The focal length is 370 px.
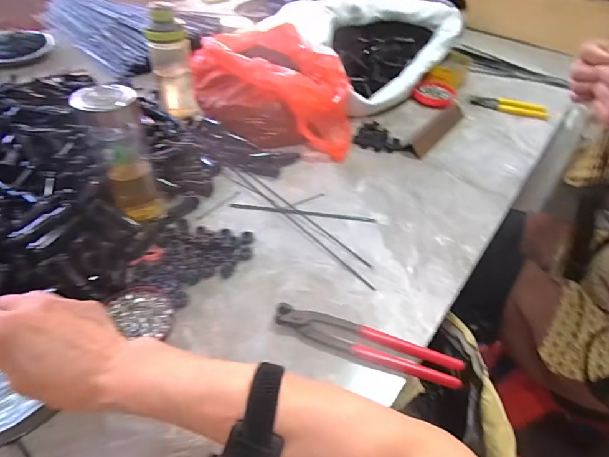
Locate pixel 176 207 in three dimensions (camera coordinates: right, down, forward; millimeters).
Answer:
(-182, -31, 529)

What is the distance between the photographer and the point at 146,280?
0.440 metres

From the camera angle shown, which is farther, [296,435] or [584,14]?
[584,14]

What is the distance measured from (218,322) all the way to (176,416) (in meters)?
0.169

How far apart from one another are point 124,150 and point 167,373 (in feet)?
1.069

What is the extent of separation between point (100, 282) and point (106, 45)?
0.708 metres

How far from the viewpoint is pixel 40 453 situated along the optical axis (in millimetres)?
320

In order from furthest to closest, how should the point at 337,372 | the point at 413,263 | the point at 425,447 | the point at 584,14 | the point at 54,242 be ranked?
the point at 584,14
the point at 413,263
the point at 54,242
the point at 337,372
the point at 425,447

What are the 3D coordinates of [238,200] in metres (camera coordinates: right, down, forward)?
(-0.100, -0.043, 0.562)

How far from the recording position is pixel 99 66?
32.13 inches

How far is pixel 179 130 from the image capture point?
0.655 m

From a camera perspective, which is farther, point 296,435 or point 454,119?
point 454,119

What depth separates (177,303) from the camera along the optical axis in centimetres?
42.5

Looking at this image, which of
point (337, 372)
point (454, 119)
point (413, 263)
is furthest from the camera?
point (454, 119)

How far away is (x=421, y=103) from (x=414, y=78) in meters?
0.054

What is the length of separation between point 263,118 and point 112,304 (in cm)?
38.4

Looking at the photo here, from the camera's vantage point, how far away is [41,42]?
0.853 m

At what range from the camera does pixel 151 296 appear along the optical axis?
42.7 centimetres

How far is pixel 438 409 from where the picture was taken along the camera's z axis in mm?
661

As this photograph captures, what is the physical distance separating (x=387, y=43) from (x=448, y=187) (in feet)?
1.448

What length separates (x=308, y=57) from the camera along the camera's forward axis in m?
0.713

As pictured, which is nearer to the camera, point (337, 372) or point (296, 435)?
point (296, 435)

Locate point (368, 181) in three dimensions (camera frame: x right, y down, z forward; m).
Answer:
(0.106, -0.077, 0.611)
